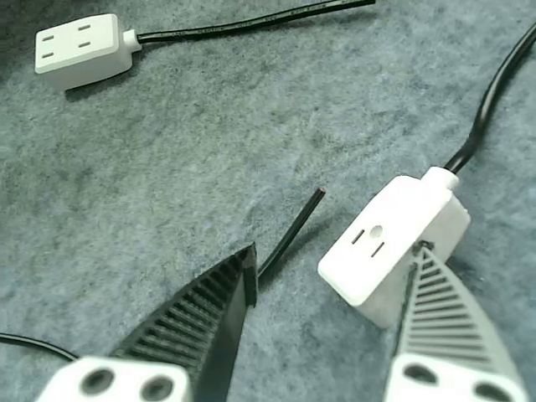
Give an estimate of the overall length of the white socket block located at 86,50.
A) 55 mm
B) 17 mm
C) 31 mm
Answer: A)
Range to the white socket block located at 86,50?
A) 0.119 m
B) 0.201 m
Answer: B)
